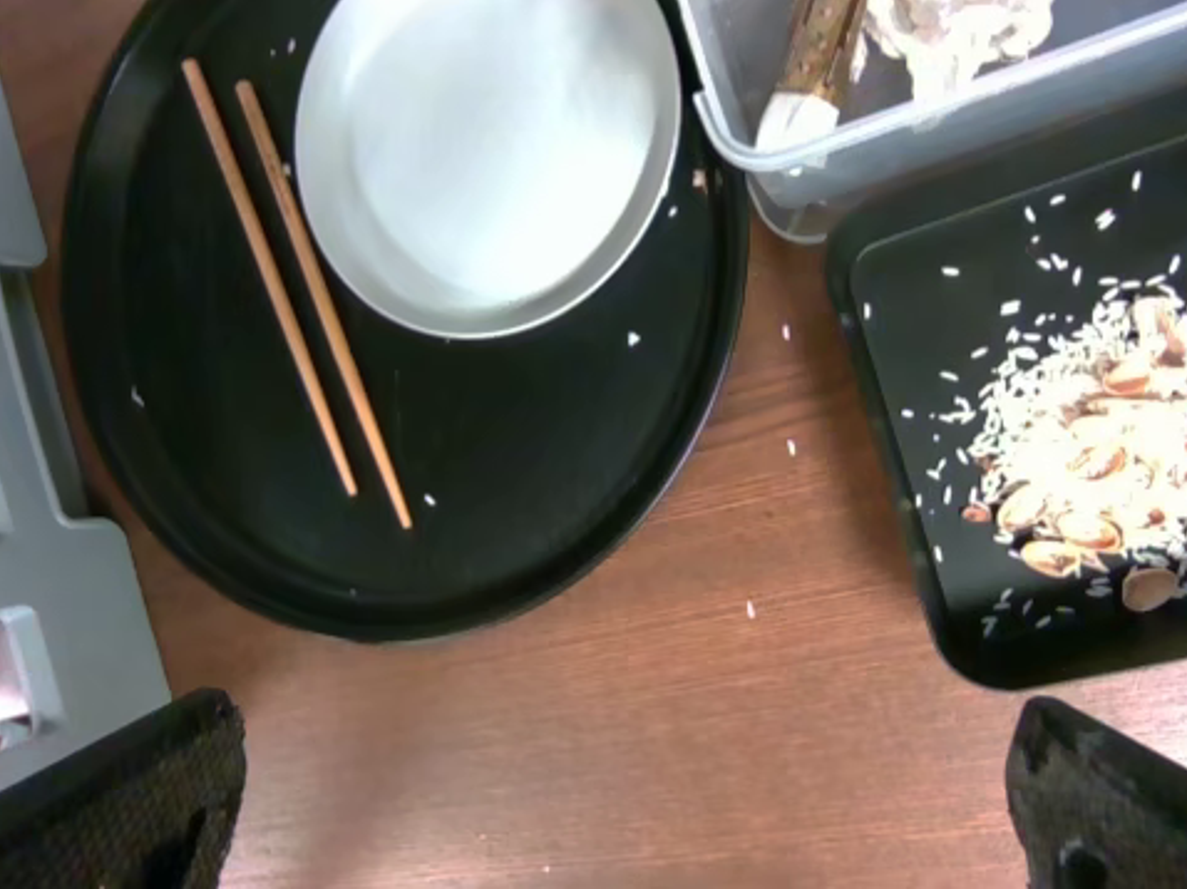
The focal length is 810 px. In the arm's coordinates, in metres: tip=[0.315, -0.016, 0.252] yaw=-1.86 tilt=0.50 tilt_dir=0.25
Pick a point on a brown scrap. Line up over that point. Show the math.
Brown scrap: at (808, 55)
Where the gripper would land: (788, 519)
Gap right in the image ≈ 0.009 m
Gap up in the image ≈ 0.183 m
Image right, in the arm's axes = (cos(yaw), sin(yaw)) = (cos(-1.86), sin(-1.86)) = (-0.285, -0.958)
Image up, in the arm's axes = (-sin(yaw), cos(yaw)) = (0.958, -0.285)
Move = gap right · image right + gap up · image up = 0.009 · (-0.285, -0.958) + 0.183 · (0.958, -0.285) = (0.173, -0.061) m
Goal = tip + move = (0.315, -0.016) + (0.173, -0.061) = (0.488, -0.077) m
Distance to move = √(0.173² + (-0.061)²) = 0.183 m
Lined up already (within 0.02 m)? 0.183 ≥ 0.02, so no
